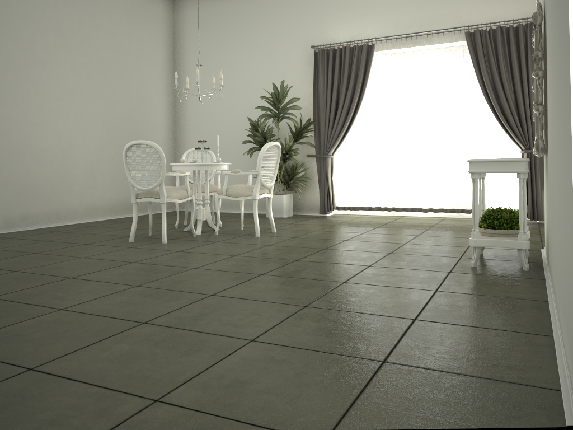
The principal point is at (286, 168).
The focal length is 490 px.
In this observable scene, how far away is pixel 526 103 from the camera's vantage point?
20.7ft

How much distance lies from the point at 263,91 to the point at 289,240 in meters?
3.79

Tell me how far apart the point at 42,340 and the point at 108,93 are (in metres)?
6.08

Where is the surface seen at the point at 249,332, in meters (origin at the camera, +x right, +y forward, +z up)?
(-0.17, 2.28, -0.76)

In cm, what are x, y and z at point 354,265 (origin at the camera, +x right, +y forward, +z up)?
(52, 379, -75)

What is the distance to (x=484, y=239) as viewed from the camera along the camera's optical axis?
3644mm

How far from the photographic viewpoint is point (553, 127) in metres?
2.63

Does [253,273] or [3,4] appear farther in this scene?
[3,4]

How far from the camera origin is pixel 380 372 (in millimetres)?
1809

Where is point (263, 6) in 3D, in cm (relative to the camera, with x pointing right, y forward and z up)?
(-38, 832, 272)

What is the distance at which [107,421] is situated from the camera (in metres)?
1.48

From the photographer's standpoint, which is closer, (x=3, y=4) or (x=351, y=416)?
(x=351, y=416)

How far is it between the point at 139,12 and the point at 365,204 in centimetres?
494

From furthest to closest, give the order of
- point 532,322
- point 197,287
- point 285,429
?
1. point 197,287
2. point 532,322
3. point 285,429

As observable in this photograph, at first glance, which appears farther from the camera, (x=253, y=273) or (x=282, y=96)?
(x=282, y=96)

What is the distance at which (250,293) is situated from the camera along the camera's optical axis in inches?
117

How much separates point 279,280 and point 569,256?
202cm

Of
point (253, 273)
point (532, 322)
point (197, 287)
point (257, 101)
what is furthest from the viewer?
point (257, 101)

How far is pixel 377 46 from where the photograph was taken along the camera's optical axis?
7376 mm

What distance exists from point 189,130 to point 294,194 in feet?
7.80

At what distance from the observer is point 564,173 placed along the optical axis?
71.3 inches

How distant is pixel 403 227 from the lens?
6196 millimetres

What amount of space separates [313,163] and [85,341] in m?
5.96
